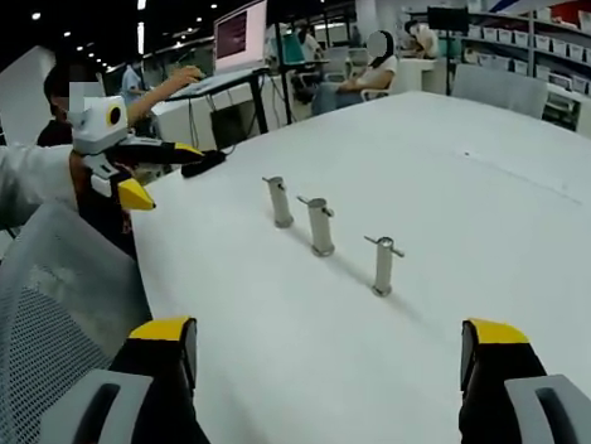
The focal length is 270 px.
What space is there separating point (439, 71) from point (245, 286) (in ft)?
14.343

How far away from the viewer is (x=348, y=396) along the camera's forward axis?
16.6cm

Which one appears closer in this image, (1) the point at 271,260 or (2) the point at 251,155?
(1) the point at 271,260

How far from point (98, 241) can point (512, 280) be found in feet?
1.680

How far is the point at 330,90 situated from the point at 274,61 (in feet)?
1.998

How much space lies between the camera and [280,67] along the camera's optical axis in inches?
67.44

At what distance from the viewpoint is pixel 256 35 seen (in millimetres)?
682

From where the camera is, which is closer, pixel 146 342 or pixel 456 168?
pixel 146 342

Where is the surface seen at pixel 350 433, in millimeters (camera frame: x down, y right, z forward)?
(149, 34, 141)

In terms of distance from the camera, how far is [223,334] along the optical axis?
22.9 cm

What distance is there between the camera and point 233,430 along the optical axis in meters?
0.152

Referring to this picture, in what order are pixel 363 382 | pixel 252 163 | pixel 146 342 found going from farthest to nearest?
pixel 252 163
pixel 363 382
pixel 146 342

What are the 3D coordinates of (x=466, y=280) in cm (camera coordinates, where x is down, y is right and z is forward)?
(6.2, 17.0, 22.4)

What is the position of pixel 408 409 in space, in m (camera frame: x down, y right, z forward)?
(0.138, 0.078, 0.146)

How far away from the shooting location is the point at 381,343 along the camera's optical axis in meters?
0.197

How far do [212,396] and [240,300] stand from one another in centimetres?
10.5

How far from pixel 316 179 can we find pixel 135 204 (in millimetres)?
295

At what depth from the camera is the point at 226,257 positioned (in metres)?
0.318

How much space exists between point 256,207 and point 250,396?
0.907ft

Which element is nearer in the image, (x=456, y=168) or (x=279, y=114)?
(x=456, y=168)

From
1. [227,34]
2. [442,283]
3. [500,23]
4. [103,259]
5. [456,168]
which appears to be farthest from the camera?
[500,23]

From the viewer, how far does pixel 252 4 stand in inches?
25.34

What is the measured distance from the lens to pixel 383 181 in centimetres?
40.8
